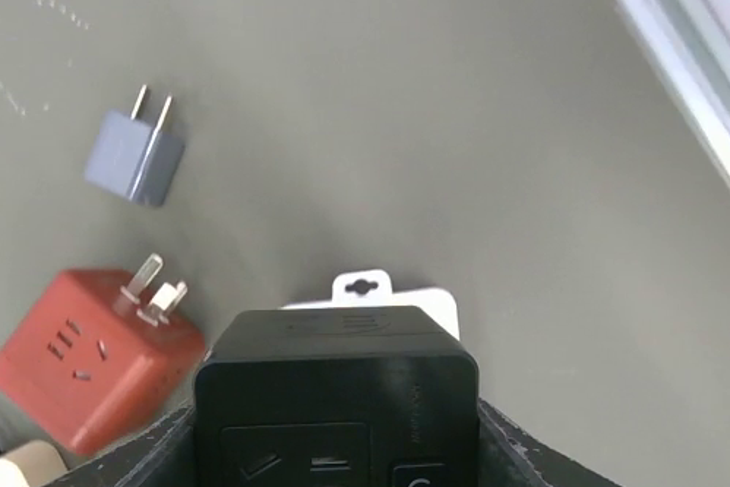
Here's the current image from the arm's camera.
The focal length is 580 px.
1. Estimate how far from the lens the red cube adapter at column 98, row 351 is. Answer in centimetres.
22.2 cm
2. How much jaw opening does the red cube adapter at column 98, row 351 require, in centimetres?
6.2 cm
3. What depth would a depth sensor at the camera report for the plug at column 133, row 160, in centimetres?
24.4 cm
